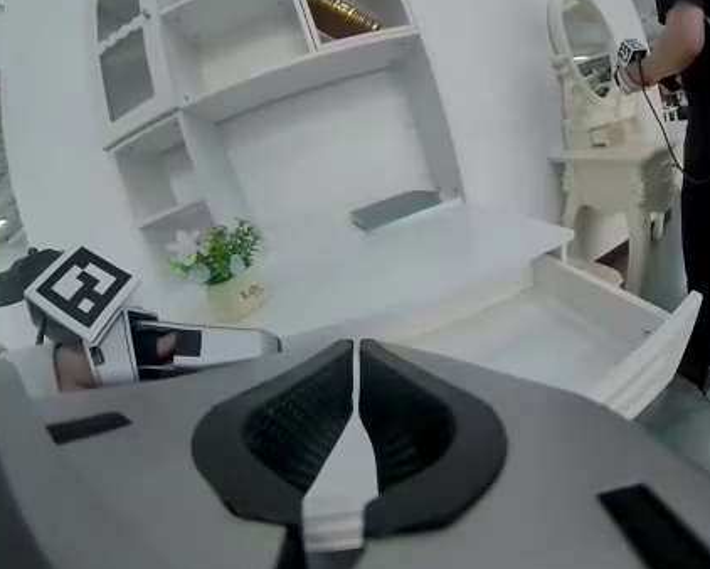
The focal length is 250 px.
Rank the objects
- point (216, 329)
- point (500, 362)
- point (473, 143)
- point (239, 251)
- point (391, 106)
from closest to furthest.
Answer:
1. point (216, 329)
2. point (500, 362)
3. point (239, 251)
4. point (391, 106)
5. point (473, 143)

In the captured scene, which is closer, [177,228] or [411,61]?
[411,61]

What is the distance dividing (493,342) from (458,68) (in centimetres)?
96.7

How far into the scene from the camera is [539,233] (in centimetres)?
39.2

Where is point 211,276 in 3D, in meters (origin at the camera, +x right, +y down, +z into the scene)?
(-0.246, -0.005, 0.409)

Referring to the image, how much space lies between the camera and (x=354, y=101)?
721mm

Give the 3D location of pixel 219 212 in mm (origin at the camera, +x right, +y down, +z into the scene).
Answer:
(-380, -185, 642)

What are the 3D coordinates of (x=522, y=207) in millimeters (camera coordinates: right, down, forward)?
(744, -307, 965)

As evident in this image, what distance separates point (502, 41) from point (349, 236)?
3.422 feet

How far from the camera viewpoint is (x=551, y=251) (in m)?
0.40

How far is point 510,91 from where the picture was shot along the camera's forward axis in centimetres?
74.5

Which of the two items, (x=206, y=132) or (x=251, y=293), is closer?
(x=251, y=293)

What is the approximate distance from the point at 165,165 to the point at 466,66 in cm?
123.2

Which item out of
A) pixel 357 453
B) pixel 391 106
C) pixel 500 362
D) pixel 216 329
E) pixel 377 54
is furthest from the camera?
pixel 391 106

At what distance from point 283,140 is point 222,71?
35.1 cm

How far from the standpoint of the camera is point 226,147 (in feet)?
2.46

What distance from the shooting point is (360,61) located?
22.49 inches

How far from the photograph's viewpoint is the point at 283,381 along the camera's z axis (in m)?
0.08

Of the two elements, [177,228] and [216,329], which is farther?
[177,228]

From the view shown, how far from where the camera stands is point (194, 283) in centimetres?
77.1

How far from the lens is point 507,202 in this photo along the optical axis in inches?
37.32

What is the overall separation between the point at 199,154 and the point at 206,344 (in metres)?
0.65

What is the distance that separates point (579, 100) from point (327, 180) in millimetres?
1237
